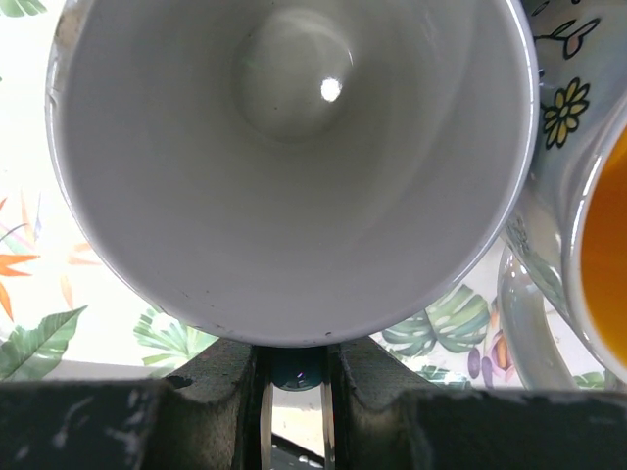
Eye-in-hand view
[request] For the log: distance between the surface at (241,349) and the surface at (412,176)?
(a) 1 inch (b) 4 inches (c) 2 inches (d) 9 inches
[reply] c
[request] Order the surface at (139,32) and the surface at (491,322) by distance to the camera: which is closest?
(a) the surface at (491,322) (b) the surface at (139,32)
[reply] b
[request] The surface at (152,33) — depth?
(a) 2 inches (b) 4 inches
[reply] b
